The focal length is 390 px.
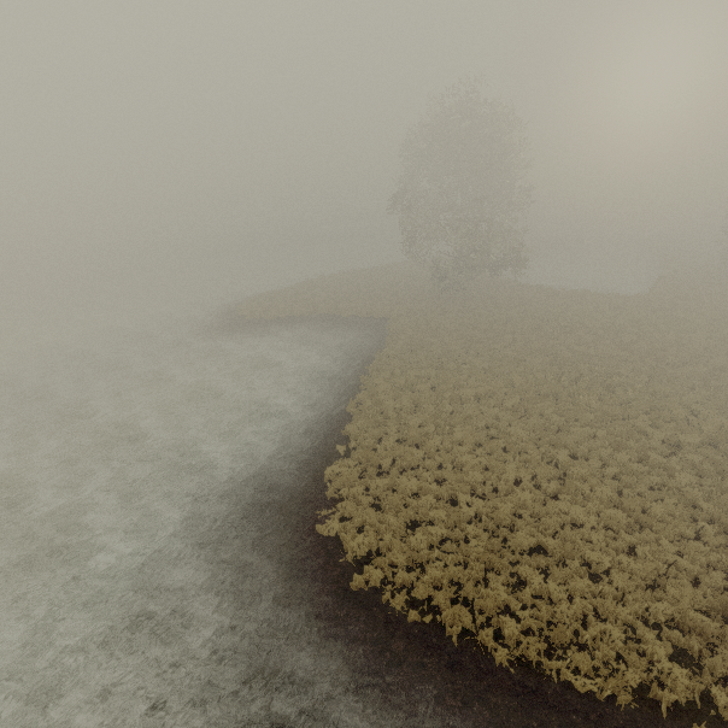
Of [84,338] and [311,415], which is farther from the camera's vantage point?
[84,338]

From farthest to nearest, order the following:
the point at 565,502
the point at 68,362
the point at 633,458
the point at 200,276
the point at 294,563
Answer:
the point at 200,276
the point at 68,362
the point at 633,458
the point at 565,502
the point at 294,563

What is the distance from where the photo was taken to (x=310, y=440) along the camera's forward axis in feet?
60.7

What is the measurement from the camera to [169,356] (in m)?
30.3

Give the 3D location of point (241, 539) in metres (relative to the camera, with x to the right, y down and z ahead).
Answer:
(-4.25, 6.10, 13.32)

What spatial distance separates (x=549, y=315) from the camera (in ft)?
109

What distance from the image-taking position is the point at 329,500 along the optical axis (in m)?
14.7

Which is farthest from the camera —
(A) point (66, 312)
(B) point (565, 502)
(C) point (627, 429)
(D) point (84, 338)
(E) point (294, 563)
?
(A) point (66, 312)

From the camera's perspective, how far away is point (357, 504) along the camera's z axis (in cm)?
1440

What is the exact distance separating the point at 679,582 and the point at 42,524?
21645 millimetres

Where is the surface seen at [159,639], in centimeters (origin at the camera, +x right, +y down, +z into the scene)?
(-559, 754, 1047)

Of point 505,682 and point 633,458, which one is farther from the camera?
point 633,458

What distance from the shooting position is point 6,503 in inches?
630

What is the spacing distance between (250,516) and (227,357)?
686 inches

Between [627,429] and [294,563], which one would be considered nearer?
[294,563]

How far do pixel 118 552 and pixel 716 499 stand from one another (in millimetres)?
20522

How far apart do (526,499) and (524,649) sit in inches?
203

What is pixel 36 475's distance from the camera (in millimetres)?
17535

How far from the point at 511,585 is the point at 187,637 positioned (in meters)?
9.21

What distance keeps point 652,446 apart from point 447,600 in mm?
11656
